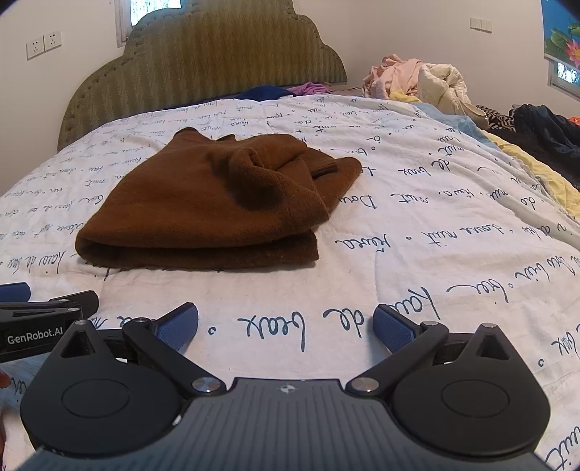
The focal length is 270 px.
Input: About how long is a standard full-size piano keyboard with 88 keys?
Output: It is about 1.2 metres, or roughly 4 feet, long.
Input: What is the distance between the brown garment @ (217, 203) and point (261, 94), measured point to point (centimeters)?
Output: Roughly 105.2 cm.
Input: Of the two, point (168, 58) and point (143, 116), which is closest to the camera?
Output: Point (143, 116).
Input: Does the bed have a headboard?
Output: Yes, it does.
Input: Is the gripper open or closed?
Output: The gripper is open, with its two jaws spread apart.
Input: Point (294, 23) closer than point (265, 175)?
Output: No.
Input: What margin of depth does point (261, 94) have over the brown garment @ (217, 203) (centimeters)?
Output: Roughly 84.9 cm.
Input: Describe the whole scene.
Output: A folded brown cloth item lies on a bed covered with a white sheet that has a small dark pattern. More fabrics in various colours are piled toward the back and right side, near a curved headboard and pale walls. Black gripper parts are visible in the foreground.
